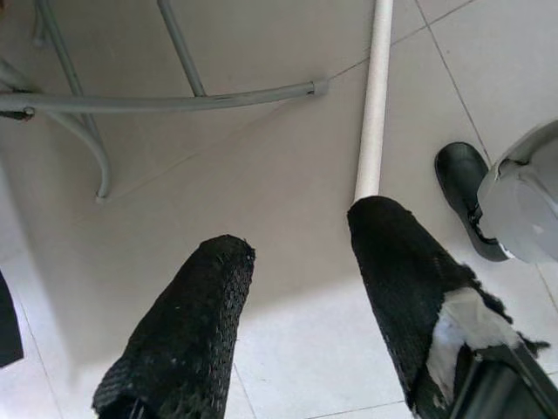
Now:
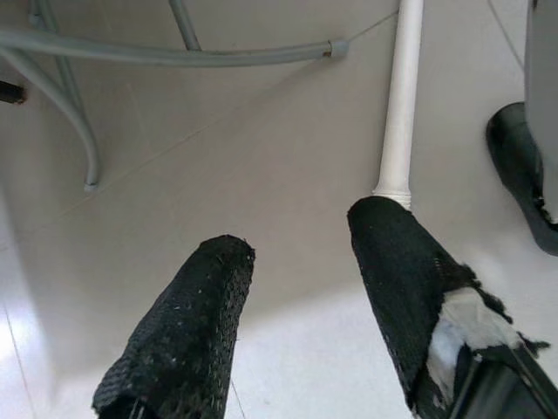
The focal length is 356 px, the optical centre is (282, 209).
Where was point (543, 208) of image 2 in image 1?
[477, 225]
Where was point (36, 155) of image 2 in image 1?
[46, 168]
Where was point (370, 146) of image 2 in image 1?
[346, 170]
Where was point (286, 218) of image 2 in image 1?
[277, 228]
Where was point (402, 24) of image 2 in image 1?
[372, 70]
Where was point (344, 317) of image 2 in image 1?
[327, 309]
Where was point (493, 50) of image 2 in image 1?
[444, 95]
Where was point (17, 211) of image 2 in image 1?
[30, 219]
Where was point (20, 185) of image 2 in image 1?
[32, 195]
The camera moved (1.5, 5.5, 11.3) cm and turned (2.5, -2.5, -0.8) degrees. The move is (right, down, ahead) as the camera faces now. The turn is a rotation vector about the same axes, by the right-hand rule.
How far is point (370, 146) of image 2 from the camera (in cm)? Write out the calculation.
Match in image 1: (346, 170)
Lens distortion: small
Without the rotation = (346, 170) rotated by (-2.5, 2.5, 0.8) degrees = (362, 186)
Disparity in y = 186 − 146 = 40 px
Pixels from centre = 186 − 209 = -23 px
Depth = (focal length × move down − pixels from centre × move ahead) ÷ disparity = (356 × 5.5 − (-23) × 11.3) ÷ 40 = (1958 − (-259.9)) ÷ 40 = 2217.9 ÷ 40 = 55.4 cm
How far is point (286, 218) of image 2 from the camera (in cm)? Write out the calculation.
Match in image 1: (277, 228)
Lens distortion: small
Without the rotation = (277, 228) rotated by (-2.5, 2.5, 0.8) degrees = (292, 244)
Disparity in y = 244 − 218 = 26 px
Pixels from centre = 244 − 209 = 35 px
Depth = (focal length × move down − pixels from centre × move ahead) ÷ disparity = (356 × 5.5 − 35 × 11.3) ÷ 26 = (1958 − 395.5) ÷ 26 = 1562.5 ÷ 26 = 60.1 cm
